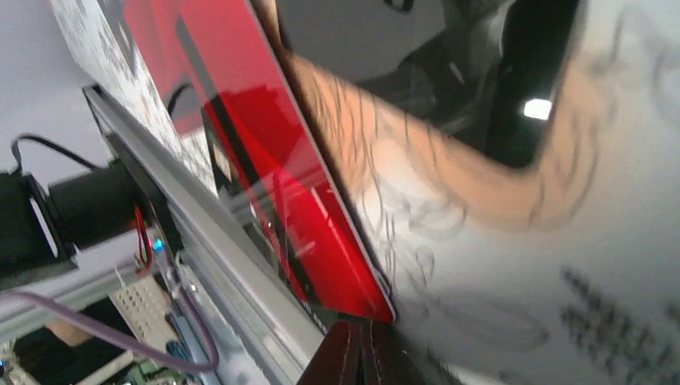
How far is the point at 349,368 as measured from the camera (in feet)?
0.24

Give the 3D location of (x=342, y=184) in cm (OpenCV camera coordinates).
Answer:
(0.1, -0.2, 8.2)

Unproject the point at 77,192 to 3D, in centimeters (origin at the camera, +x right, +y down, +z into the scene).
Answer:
(-21.2, 0.0, 35.3)

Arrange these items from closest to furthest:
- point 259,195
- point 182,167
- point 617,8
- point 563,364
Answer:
point 617,8
point 563,364
point 259,195
point 182,167

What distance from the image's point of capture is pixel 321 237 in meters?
0.10

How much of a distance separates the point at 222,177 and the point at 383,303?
3.54 inches

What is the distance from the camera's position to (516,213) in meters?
0.05

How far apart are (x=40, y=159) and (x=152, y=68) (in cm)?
54.4

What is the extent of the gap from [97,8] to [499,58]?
10.21 inches

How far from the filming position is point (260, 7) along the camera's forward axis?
0.08m

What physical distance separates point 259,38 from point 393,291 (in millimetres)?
55

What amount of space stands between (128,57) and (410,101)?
209mm

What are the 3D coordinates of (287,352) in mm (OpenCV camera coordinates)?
(-21, 64, 170)

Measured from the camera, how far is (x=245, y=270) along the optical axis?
19.2 cm

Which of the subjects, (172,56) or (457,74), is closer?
(457,74)

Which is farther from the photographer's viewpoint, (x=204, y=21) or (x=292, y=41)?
(x=204, y=21)

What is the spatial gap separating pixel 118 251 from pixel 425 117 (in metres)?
0.73

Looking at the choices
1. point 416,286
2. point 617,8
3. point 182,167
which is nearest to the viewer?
point 617,8

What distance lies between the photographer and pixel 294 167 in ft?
0.31

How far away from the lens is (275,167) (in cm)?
10.3

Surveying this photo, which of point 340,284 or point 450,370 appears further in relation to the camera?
point 340,284

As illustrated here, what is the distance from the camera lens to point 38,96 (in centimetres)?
58.3

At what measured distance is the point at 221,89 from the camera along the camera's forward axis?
114mm
